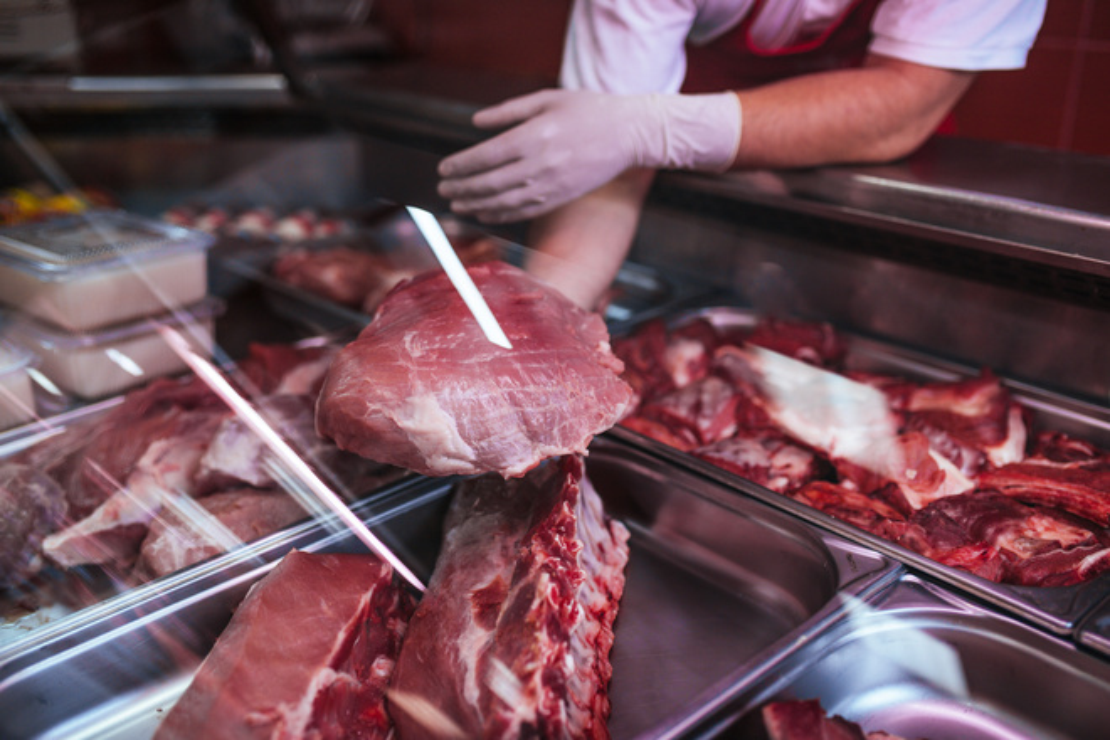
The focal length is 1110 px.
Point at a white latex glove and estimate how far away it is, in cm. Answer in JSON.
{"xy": [584, 147], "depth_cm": 92.0}
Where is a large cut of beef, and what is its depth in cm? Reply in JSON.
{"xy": [475, 380], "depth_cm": 67.4}
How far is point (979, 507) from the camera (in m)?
0.751
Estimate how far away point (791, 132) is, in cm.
90.2
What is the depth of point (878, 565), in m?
0.706
